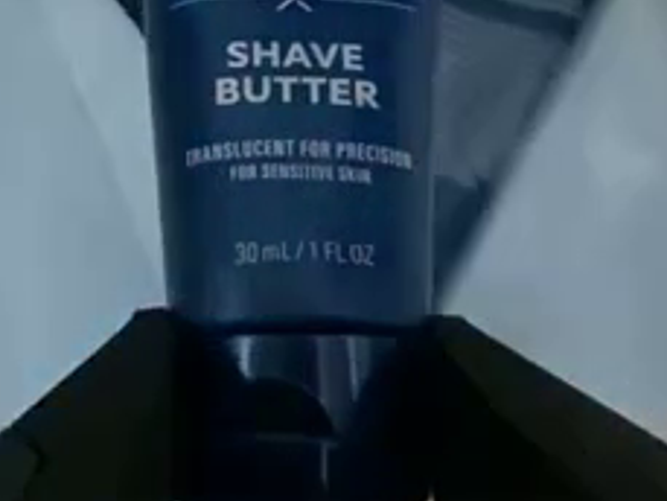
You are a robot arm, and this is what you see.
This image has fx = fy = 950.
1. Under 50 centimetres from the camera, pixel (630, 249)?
Yes
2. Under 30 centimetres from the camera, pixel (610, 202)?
Yes
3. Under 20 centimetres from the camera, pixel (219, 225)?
Yes
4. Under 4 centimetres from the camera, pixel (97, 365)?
No
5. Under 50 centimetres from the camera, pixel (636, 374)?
Yes
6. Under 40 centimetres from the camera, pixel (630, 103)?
Yes
